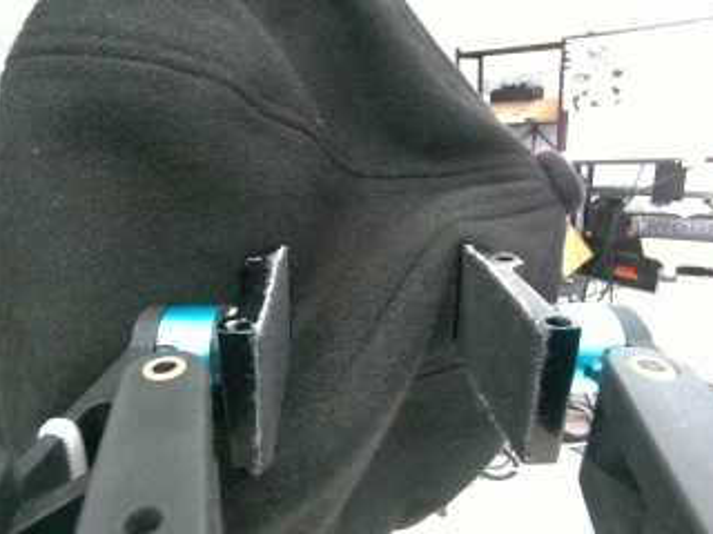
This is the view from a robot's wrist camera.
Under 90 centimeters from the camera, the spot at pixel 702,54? no
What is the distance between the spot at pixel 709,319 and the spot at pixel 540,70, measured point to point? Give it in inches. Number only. 74.5
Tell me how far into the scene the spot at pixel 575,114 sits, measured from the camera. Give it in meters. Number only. 1.486
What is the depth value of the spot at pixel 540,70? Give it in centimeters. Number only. 293.3
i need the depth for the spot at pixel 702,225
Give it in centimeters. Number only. 128.2
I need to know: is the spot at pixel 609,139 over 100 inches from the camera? no
